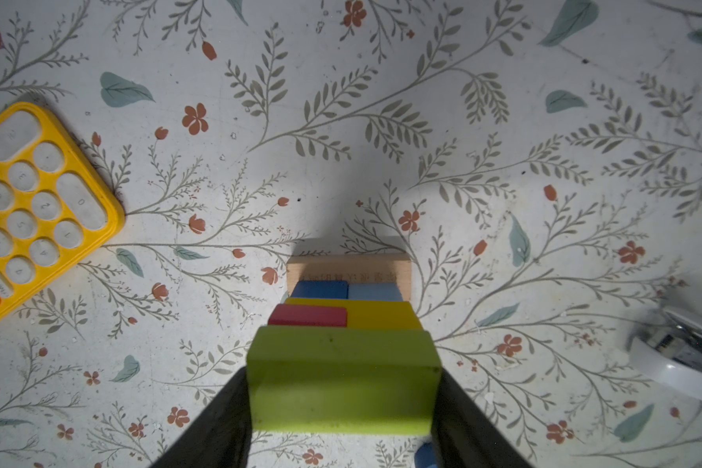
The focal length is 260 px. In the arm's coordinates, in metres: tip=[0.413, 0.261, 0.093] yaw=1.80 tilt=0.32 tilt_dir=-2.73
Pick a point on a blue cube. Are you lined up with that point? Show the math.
Blue cube: pixel (318, 289)
Where the gripper would land: (340, 381)
Offset right in the image ≈ -0.015 m
Offset up in the image ≈ 0.012 m
Image right, in the arm's axes = (cos(yaw), sin(yaw)) = (cos(1.80), sin(1.80)) = (-0.227, 0.974)
Image up, in the arm's axes = (-sin(yaw), cos(yaw)) = (-0.974, -0.227)
Move = offset right × image right + offset up × image up = -0.015 × (-0.227, 0.974) + 0.012 × (-0.974, -0.227) = (-0.008, -0.017) m
New position = tip + move = (0.413, 0.261) + (-0.008, -0.017) = (0.405, 0.244) m
Distance to move = √((-0.008)² + (-0.017)²) = 0.019 m
Lined up (within 0.02 m)? 0.019 < 0.02, so yes
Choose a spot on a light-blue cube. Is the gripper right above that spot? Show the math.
Light-blue cube: pixel (374, 291)
Where the gripper would land: (340, 381)
Offset right in the image ≈ 0.016 m
Offset up in the image ≈ 0.011 m
Image right, in the arm's axes = (cos(yaw), sin(yaw)) = (cos(1.80), sin(1.80)) = (-0.227, 0.974)
Image up, in the arm's axes = (-sin(yaw), cos(yaw)) = (-0.974, -0.227)
Move = offset right × image right + offset up × image up = 0.016 × (-0.227, 0.974) + 0.011 × (-0.974, -0.227) = (-0.014, 0.013) m
New position = tip + move = (0.413, 0.261) + (-0.014, 0.013) = (0.399, 0.274) m
Distance to move = √((-0.014)² + 0.013²) = 0.019 m
Lined up (within 0.02 m)? 0.019 < 0.02, so yes
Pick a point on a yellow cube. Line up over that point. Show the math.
Yellow cube: pixel (381, 317)
Where the gripper would land: (340, 381)
Offset right in the image ≈ 0.016 m
Offset up in the image ≈ 0.015 m
Image right, in the arm's axes = (cos(yaw), sin(yaw)) = (cos(1.80), sin(1.80)) = (-0.227, 0.974)
Image up, in the arm's axes = (-sin(yaw), cos(yaw)) = (-0.974, -0.227)
Move = offset right × image right + offset up × image up = 0.016 × (-0.227, 0.974) + 0.015 × (-0.974, -0.227) = (-0.018, 0.012) m
New position = tip + move = (0.413, 0.261) + (-0.018, 0.012) = (0.395, 0.273) m
Distance to move = √((-0.018)² + 0.012²) = 0.022 m
Lined up to begin with (within 0.02 m)? 0.022 ≥ 0.02, so no
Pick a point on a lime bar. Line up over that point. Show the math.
Lime bar: pixel (343, 376)
Where the gripper would land: (340, 381)
Offset right in the image ≈ 0.002 m
Offset up in the image ≈ 0.011 m
Image right, in the arm's axes = (cos(yaw), sin(yaw)) = (cos(1.80), sin(1.80)) = (-0.227, 0.974)
Image up, in the arm's axes = (-sin(yaw), cos(yaw)) = (-0.974, -0.227)
Move = offset right × image right + offset up × image up = 0.002 × (-0.227, 0.974) + 0.011 × (-0.974, -0.227) = (-0.011, -0.001) m
New position = tip + move = (0.413, 0.261) + (-0.011, -0.001) = (0.402, 0.260) m
Distance to move = √((-0.011)² + (-0.001)²) = 0.011 m
Lined up to begin with (within 0.02 m)? 0.011 < 0.02, so yes
